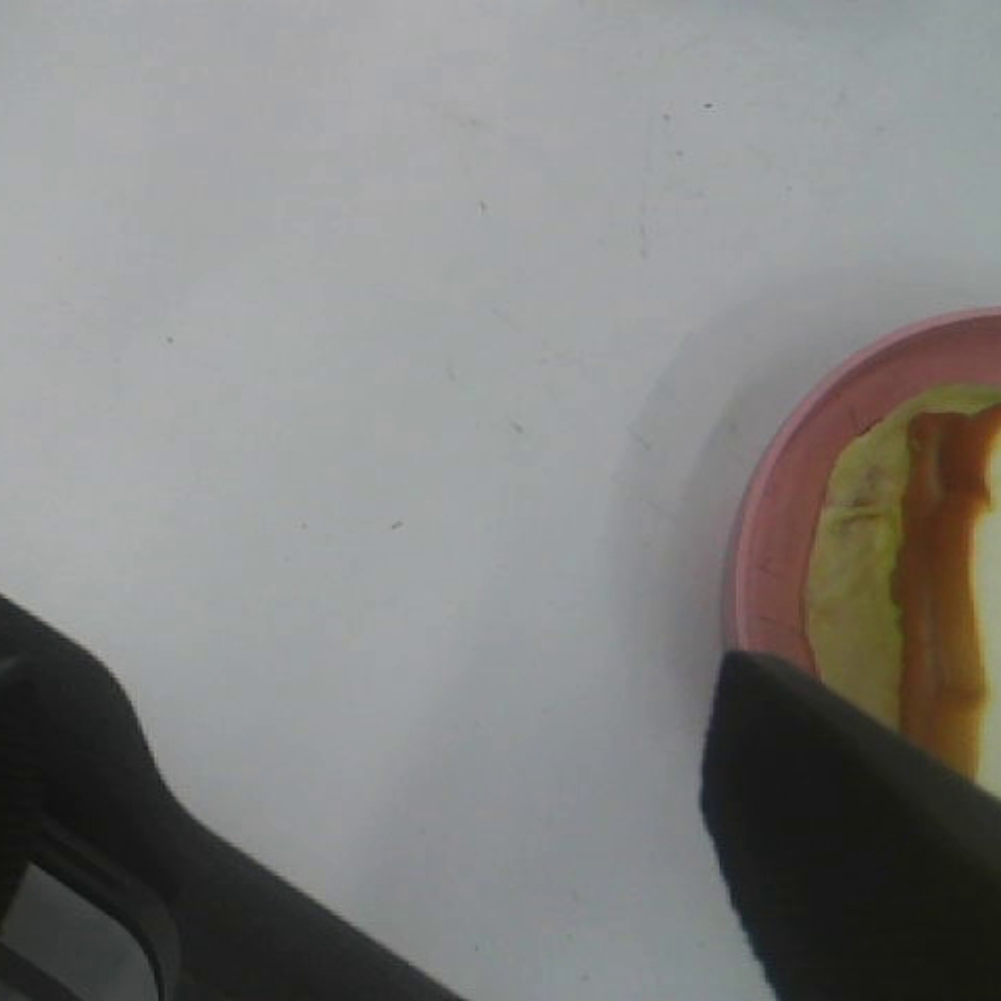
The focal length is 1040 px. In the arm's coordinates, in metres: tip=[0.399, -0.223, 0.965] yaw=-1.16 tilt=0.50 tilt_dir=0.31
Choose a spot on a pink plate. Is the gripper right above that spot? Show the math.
Pink plate: pixel (985, 345)
Spot straight below the gripper: (319, 647)
Gap right in the picture ≈ 0.218 m
Gap up in the picture ≈ 0.100 m
Picture right, in the arm's axes = (cos(yaw), sin(yaw)) = (cos(-1.16), sin(-1.16)) = (0.399, -0.917)
Picture up, in the arm's axes = (-sin(yaw), cos(yaw)) = (0.917, 0.399)
Move = gap right * picture right + gap up * picture up = 0.218 * (0.399, -0.917) + 0.100 * (0.917, 0.399) = (0.179, -0.160) m
Target = tip + move = (0.399, -0.223) + (0.179, -0.160) = (0.578, -0.383) m
Length of the move = sqrt(0.179^2 + (-0.160)^2) = 0.240 m
Lined up (within 0.02 m)? 0.240 >= 0.02, so no
